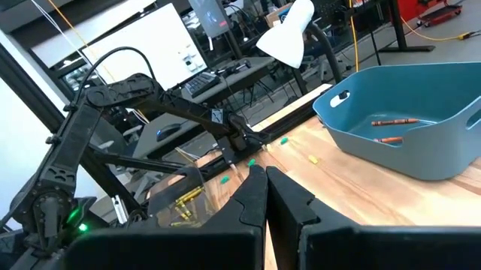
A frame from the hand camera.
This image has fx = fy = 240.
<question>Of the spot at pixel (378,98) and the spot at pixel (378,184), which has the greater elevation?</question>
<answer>The spot at pixel (378,98).</answer>
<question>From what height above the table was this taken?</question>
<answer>~0.341 m.</answer>
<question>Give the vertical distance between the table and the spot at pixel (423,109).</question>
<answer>~0.028 m.</answer>
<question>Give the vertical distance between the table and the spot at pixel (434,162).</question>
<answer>~0.049 m.</answer>
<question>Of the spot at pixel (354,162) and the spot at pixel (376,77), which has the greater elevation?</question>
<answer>The spot at pixel (376,77).</answer>
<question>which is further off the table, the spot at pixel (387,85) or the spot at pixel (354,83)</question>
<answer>The spot at pixel (354,83).</answer>
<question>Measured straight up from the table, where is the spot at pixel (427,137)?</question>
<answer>~0.101 m.</answer>
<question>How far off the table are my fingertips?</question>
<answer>~0.278 m.</answer>
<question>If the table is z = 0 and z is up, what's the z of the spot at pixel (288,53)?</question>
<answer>~0.218 m.</answer>
